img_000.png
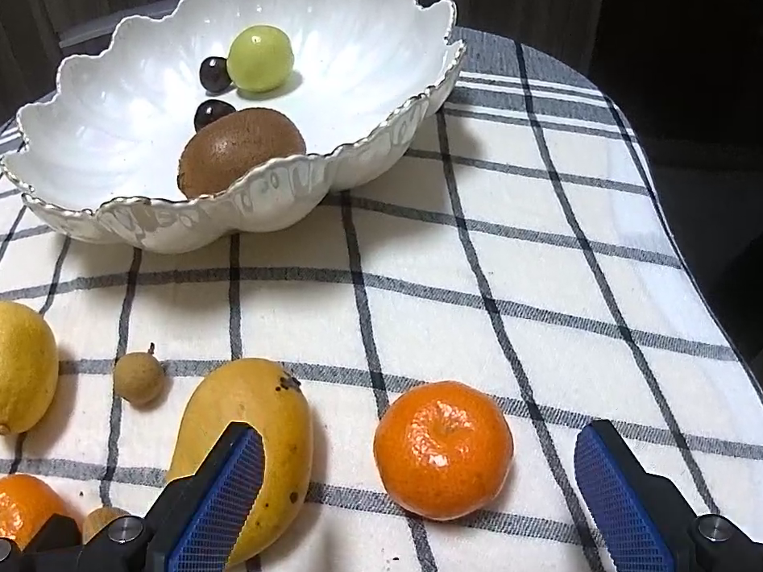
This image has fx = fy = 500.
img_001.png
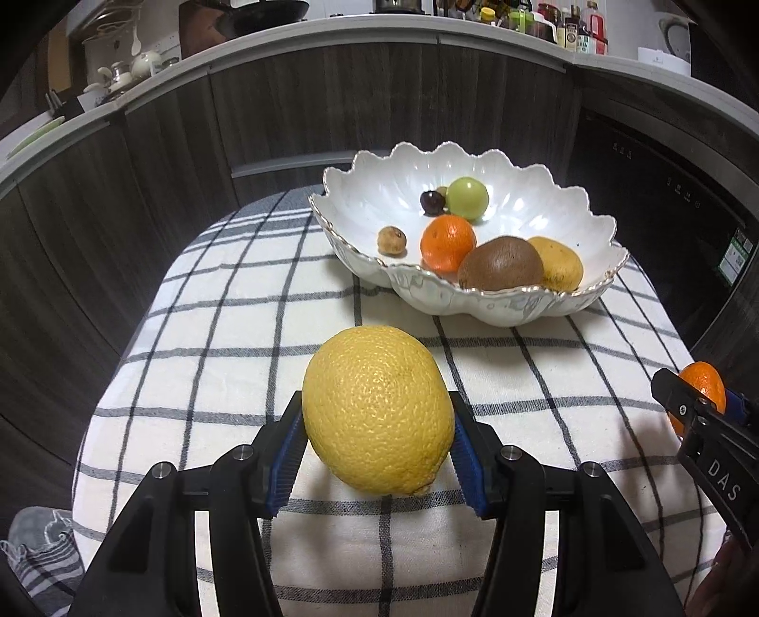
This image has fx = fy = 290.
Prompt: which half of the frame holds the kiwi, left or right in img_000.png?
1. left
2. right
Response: 1. left

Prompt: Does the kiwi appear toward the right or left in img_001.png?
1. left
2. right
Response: 2. right

